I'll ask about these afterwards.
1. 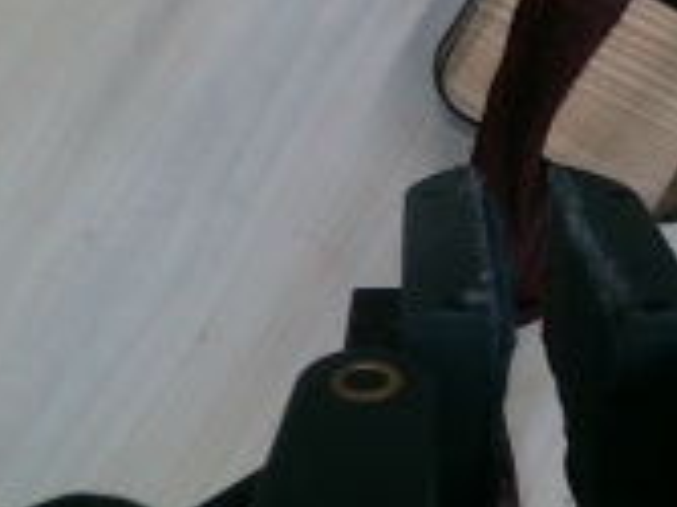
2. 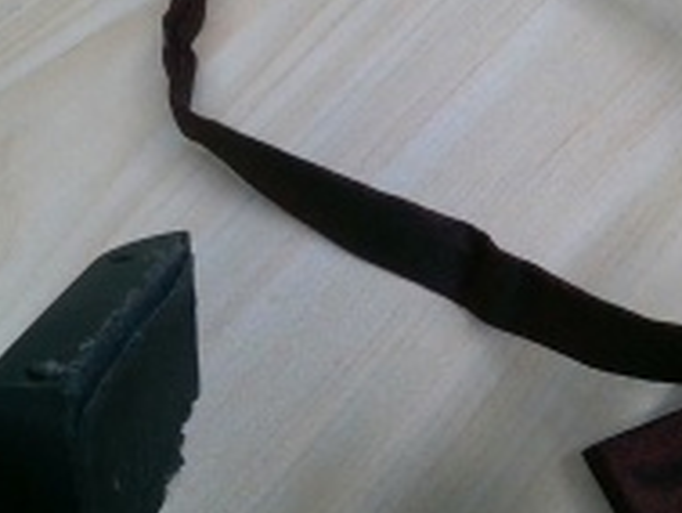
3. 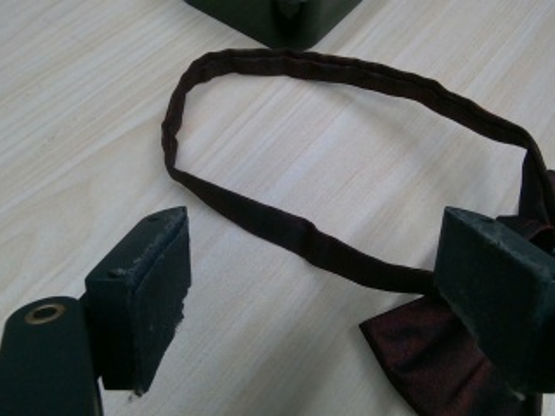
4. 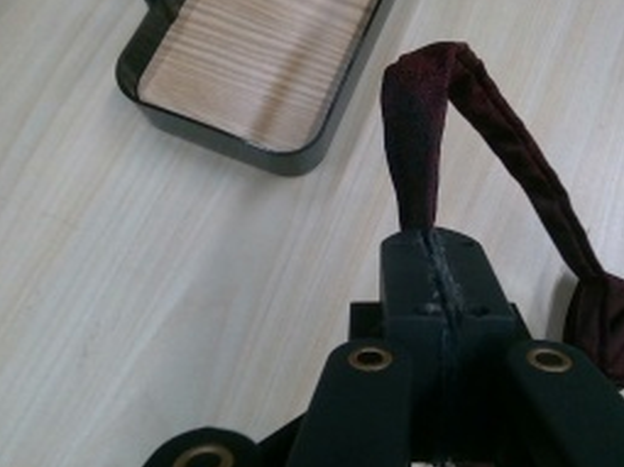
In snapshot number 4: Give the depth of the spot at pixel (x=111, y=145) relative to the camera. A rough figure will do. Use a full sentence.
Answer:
The spot at pixel (x=111, y=145) appears at a camera distance of 27 cm.
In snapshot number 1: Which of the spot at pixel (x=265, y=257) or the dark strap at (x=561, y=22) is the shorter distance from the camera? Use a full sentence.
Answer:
The spot at pixel (x=265, y=257) and the dark strap at (x=561, y=22) differ in depth, and the closer of them is the dark strap at (x=561, y=22).
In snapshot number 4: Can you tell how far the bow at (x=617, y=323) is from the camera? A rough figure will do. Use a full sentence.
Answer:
The estimated depth of the bow at (x=617, y=323) from the camera is 22 cm.
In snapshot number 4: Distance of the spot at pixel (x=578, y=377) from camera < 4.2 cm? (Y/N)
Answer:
N
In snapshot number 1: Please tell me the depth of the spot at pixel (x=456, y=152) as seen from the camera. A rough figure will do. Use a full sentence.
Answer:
The photo places the spot at pixel (x=456, y=152) at a depth of 30 cm.
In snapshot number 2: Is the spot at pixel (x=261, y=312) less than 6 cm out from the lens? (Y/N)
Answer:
N
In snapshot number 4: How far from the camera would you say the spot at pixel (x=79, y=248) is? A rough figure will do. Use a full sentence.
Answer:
The camera sees the spot at pixel (x=79, y=248) at a depth of 26 cm.
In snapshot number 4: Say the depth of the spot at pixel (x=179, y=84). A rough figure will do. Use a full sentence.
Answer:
The camera sees the spot at pixel (x=179, y=84) at a depth of 27 cm.
